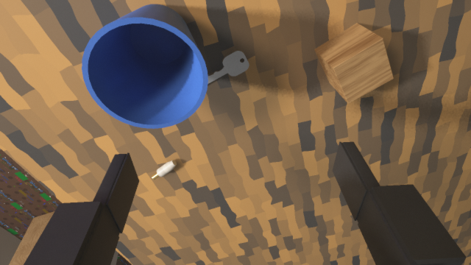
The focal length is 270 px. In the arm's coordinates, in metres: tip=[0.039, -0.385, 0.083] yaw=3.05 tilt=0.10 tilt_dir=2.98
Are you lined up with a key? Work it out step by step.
Key: at (231, 65)
Going straight down, the gripper lands at: (215, 65)
Offset right in the picture: about 0.014 m
Offset up in the picture: about -0.001 m
Picture right, in the arm's axes = (cos(yaw), sin(yaw)) = (cos(3.05), sin(3.05)) = (-0.996, 0.091)
Picture up, in the arm's axes = (-sin(yaw), cos(yaw)) = (-0.091, -0.996)
Move = offset right * picture right + offset up * picture up = 0.014 * (-0.996, 0.091) + (-0.001) * (-0.091, -0.996) = (-0.014, 0.002) m
New position = tip + move = (0.039, -0.385) + (-0.014, 0.002) = (0.025, -0.383) m
Distance to move = sqrt((-0.014)^2 + 0.002^2) = 0.014 m
Lined up (within 0.02 m)? 0.014 < 0.02, so yes
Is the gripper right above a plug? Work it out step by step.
Plug: at (164, 169)
Going straight down, the gripper lands at: (215, 65)
Offset right in the picture: about -0.064 m
Offset up in the picture: about -0.109 m
Picture right, in the arm's axes = (cos(yaw), sin(yaw)) = (cos(3.05), sin(3.05)) = (-0.996, 0.091)
Picture up, in the arm's axes = (-sin(yaw), cos(yaw)) = (-0.091, -0.996)
Move = offset right * picture right + offset up * picture up = -0.064 * (-0.996, 0.091) + (-0.109) * (-0.091, -0.996) = (0.074, 0.103) m
New position = tip + move = (0.039, -0.385) + (0.074, 0.103) = (0.113, -0.282) m
Distance to move = sqrt(0.074^2 + 0.103^2) = 0.127 m
Lined up (within 0.02 m)? 0.127 >= 0.02, so no
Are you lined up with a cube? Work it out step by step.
Cube: at (355, 62)
Going straight down, the gripper lands at: (215, 65)
Offset right in the picture: about 0.106 m
Offset up in the picture: about 0.011 m
Picture right, in the arm's axes = (cos(yaw), sin(yaw)) = (cos(3.05), sin(3.05)) = (-0.996, 0.091)
Picture up, in the arm's axes = (-sin(yaw), cos(yaw)) = (-0.091, -0.996)
Move = offset right * picture right + offset up * picture up = 0.106 * (-0.996, 0.091) + 0.011 * (-0.091, -0.996) = (-0.107, -0.001) m
New position = tip + move = (0.039, -0.385) + (-0.107, -0.001) = (-0.068, -0.386) m
Distance to move = sqrt((-0.107)^2 + (-0.001)^2) = 0.107 m
Lined up (within 0.02 m)? 0.107 >= 0.02, so no
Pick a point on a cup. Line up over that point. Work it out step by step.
Cup: at (146, 68)
Going straight down, the gripper lands at: (215, 65)
Offset right in the picture: about -0.056 m
Offset up in the picture: about 0.009 m
Picture right, in the arm's axes = (cos(yaw), sin(yaw)) = (cos(3.05), sin(3.05)) = (-0.996, 0.091)
Picture up, in the arm's axes = (-sin(yaw), cos(yaw)) = (-0.091, -0.996)
Move = offset right * picture right + offset up * picture up = -0.056 * (-0.996, 0.091) + 0.009 * (-0.091, -0.996) = (0.055, -0.014) m
New position = tip + move = (0.039, -0.385) + (0.055, -0.014) = (0.094, -0.399) m
Distance to move = sqrt(0.055^2 + (-0.014)^2) = 0.057 m
Lined up to begin with (within 0.02 m)? 0.057 >= 0.02, so no
